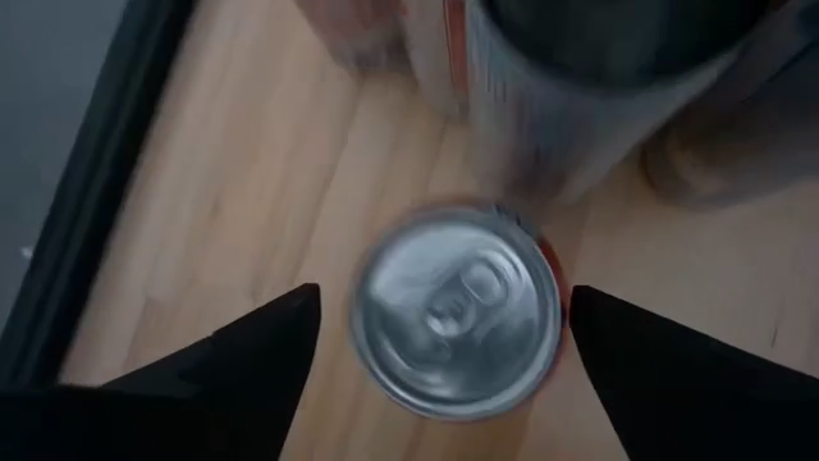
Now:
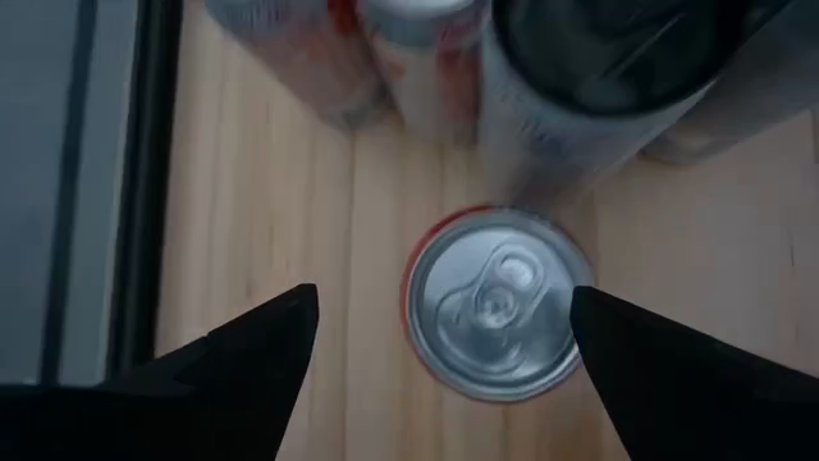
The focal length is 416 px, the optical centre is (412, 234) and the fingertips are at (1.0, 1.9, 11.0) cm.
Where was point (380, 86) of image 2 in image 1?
[397, 29]
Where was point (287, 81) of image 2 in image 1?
[305, 5]
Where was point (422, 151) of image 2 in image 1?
[426, 118]
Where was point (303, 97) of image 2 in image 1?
[318, 27]
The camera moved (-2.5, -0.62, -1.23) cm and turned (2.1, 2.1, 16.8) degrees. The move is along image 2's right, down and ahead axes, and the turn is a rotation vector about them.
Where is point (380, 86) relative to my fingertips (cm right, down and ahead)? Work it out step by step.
Match in image 1: (397, 29)
Lens distortion: small
Corrected for the turn = (397, 29) rotated by (-2.1, -2.1, -16.8) degrees = (327, 62)
Disparity in x = 327 - 380 = -53 px
Pixels from centre = 327 - 412 = -85 px
Depth = (focal length × move right - pixels from centre × move ahead) / disparity = (416 × (-2.5) - (-85) × (-1.23)) / (-53) = (-1040 - 104.55) / (-53) = -1144.55 / (-53) = 21.6 cm
Right of the camera = (x - centre x) × depth / focal length = (380 - 412) × 21.6 / 416 = -1.7 cm
Down from the camera = (y - centre y) × depth / focal length = (86 - 234) × 21.6 / 416 = -7.7 cm
Offset = (right, down, depth) - fingertips = (-1.7, -7.7, 21.6) - (1.0, 1.9, 11.0) = (-2.7, -9.6, 10.6) cm
Would closing now pinch that exact spot? no
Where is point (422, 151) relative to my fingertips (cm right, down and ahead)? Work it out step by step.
Match in image 1: (426, 118)
Lens distortion: small
Corrected for the turn = (426, 118) rotated by (-2.1, -2.1, -16.8) degrees = (379, 137)
Disparity in x = 379 - 422 = -43 px
Pixels from centre = 379 - 412 = -33 px
Depth = (focal length × move right - pixels from centre × move ahead) / disparity = (416 × (-2.5) - (-33) × (-1.23)) / (-43) = (-1040 - 40.59) / (-43) = -1080.59 / (-43) = 25.1 cm
Right of the camera = (x - centre x) × depth / focal length = (422 - 412) × 25.1 / 416 = 0.6 cm
Down from the camera = (y - centre y) × depth / focal length = (151 - 234) × 25.1 / 416 = -5.0 cm
Offset = (right, down, depth) - fingertips = (0.6, -5.0, 25.1) - (1.0, 1.9, 11.0) = (-0.4, -6.9, 14.1) cm
Would closing now pinch that exact spot? no
